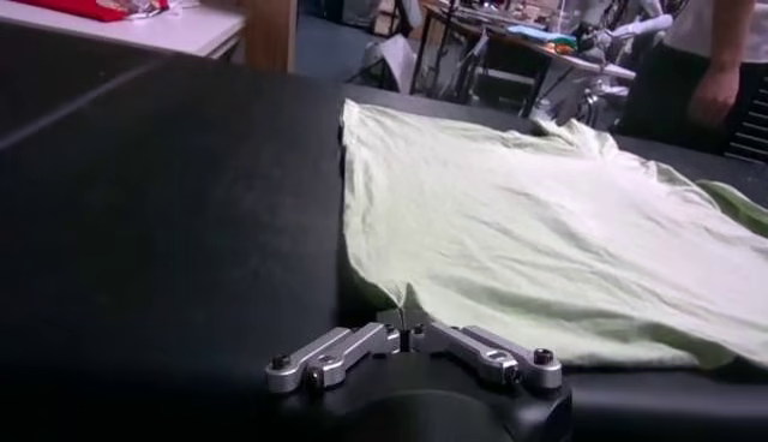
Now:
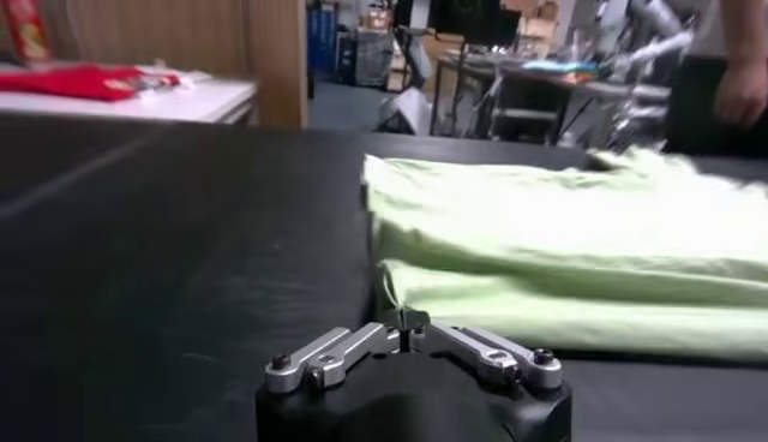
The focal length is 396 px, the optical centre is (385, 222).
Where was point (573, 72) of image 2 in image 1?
[553, 42]
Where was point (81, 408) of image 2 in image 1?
[146, 260]
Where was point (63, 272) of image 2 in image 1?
[106, 174]
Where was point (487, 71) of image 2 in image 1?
[474, 29]
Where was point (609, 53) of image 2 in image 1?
[593, 26]
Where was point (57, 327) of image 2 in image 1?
[115, 211]
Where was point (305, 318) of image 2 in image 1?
[294, 224]
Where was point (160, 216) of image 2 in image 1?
[174, 139]
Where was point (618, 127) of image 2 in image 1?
[589, 102]
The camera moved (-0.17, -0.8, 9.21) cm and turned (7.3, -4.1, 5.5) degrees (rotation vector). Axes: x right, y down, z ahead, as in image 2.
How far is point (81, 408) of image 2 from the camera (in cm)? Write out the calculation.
In image 1: (146, 260)
Lens distortion: small
With the camera's turn undone = (146, 260) rotated by (-7.3, 4.1, -5.5) degrees = (185, 331)
Parallax in x = 185 − 81 = 104 px
Pixels from centre = 185 − 385 = -200 px
Depth = (focal length × move right − pixels from centre × move ahead) ÷ parallax = (396 × (-0.17) − (-200) × 9.21) ÷ 104 = (-67.32 − (-1842)) ÷ 104 = 1774.68 ÷ 104 = 17.1 cm
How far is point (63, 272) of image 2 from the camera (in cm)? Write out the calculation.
In image 1: (106, 174)
Lens distortion: small
With the camera's turn undone = (106, 174) rotated by (-7.3, 4.1, -5.5) degrees = (146, 250)
Parallax in x = 146 − 63 = 83 px
Pixels from centre = 146 − 385 = -239 px
Depth = (focal length × move right − pixels from centre × move ahead) ÷ parallax = (396 × (-0.17) − (-239) × 9.21) ÷ 83 = (-67.32 − (-2201.19)) ÷ 83 = 2133.87 ÷ 83 = 25.7 cm
